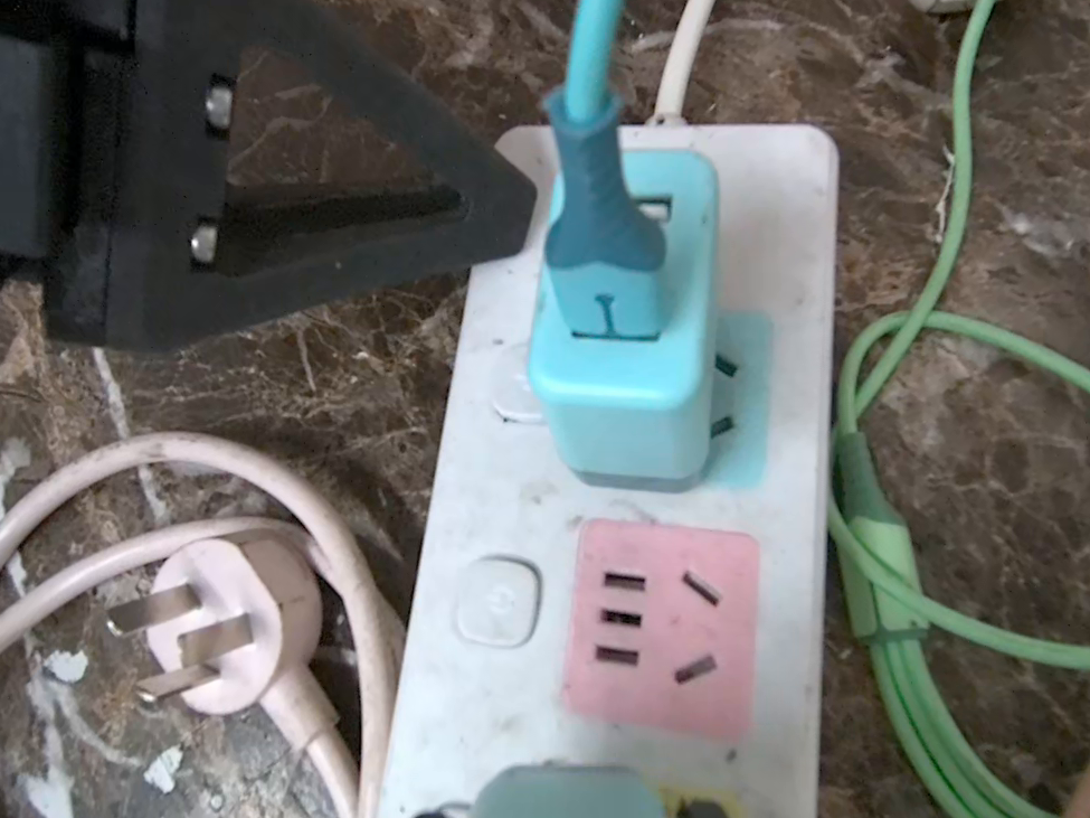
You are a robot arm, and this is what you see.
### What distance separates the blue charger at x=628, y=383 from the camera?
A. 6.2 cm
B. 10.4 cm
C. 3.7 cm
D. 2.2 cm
B

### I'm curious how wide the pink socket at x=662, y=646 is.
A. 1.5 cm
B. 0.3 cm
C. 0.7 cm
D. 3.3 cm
D

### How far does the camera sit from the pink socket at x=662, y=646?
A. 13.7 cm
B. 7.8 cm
A

